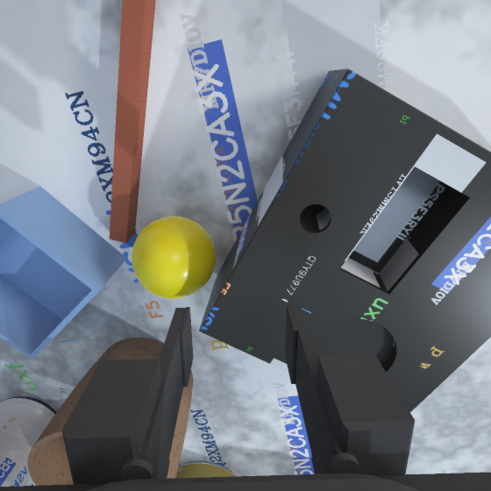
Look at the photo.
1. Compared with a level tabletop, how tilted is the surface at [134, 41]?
about 0°
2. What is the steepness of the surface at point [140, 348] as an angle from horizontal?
about 83°
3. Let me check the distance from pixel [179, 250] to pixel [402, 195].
about 10 centimetres
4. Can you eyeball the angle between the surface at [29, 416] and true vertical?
about 0°
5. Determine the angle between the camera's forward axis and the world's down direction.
about 26°
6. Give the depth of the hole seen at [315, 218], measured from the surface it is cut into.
about 2 centimetres
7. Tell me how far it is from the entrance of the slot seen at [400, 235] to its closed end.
about 2 centimetres
